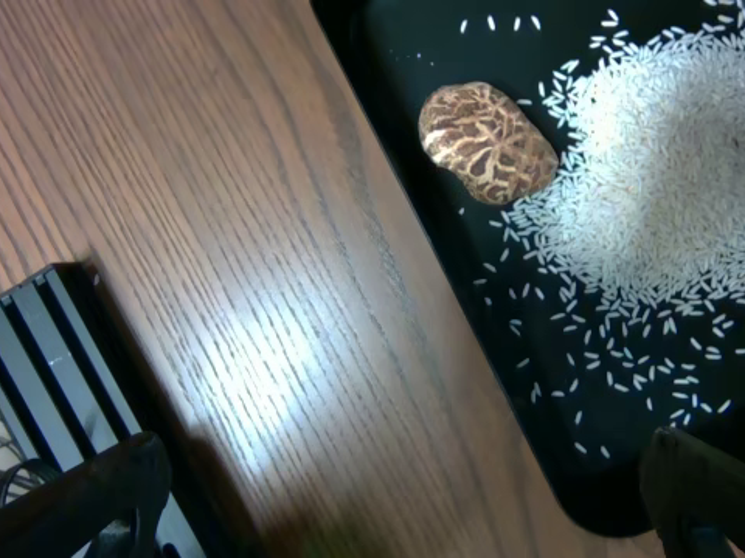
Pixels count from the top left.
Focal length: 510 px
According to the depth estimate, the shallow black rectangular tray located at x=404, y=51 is twenty-four centimetres from the camera.
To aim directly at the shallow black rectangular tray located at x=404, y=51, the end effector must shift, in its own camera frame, up.
